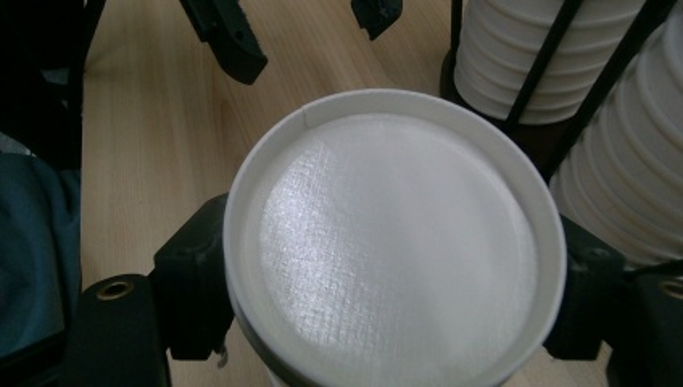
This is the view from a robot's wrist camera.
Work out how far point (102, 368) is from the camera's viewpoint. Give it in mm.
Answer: 49 millimetres
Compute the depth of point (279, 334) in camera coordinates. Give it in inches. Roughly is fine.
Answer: 3 inches
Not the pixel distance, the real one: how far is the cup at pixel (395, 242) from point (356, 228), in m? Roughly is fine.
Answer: 0.01 metres
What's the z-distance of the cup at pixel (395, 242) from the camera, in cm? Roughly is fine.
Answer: 8 centimetres
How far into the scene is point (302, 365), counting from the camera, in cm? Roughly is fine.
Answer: 7 centimetres
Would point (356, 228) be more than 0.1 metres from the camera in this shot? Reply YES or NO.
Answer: NO
